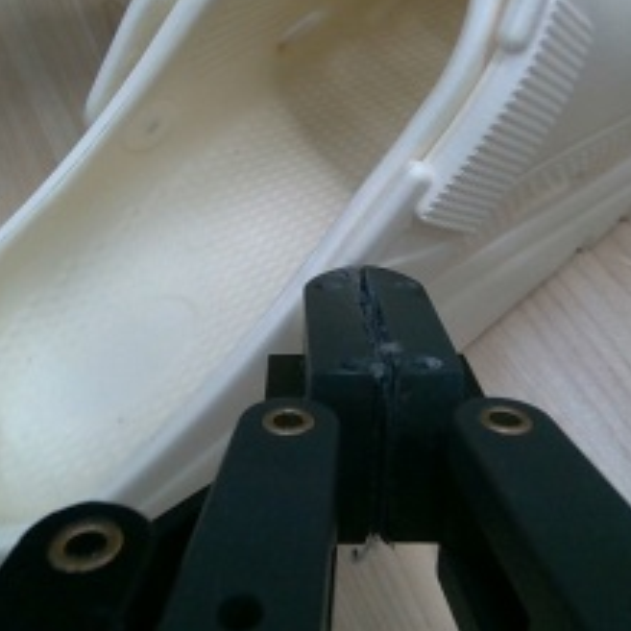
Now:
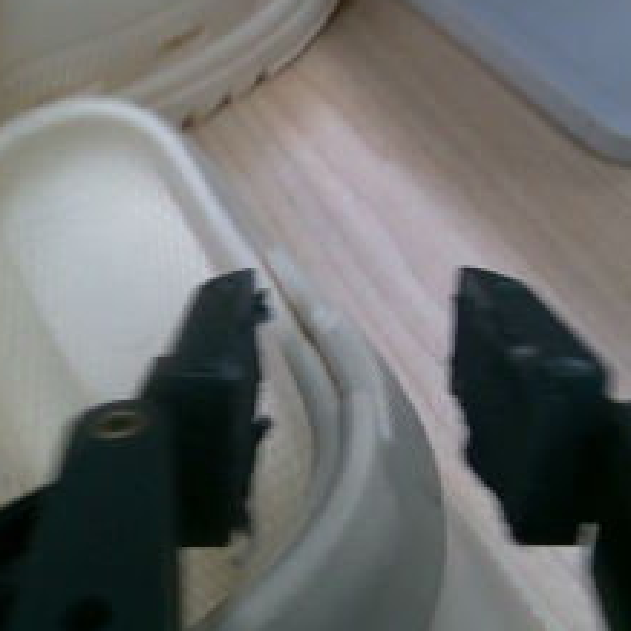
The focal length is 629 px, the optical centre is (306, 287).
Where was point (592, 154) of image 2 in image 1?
out of view
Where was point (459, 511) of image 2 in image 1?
out of view
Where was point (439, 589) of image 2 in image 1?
out of view
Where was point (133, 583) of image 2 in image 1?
on the gripper
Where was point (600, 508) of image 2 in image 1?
on the gripper
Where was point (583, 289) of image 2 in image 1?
out of view
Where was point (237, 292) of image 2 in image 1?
on the gripper
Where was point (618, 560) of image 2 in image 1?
on the gripper
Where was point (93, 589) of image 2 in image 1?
on the gripper
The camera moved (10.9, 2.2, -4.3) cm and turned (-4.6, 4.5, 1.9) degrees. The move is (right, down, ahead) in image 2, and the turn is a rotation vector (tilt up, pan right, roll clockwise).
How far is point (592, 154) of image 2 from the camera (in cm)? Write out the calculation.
In image 1: out of view, so can't triangulate
Depth by eye ≈ 19.7 cm
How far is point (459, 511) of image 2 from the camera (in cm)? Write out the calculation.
In image 1: out of view, so can't triangulate
Depth by eye ≈ 16.6 cm
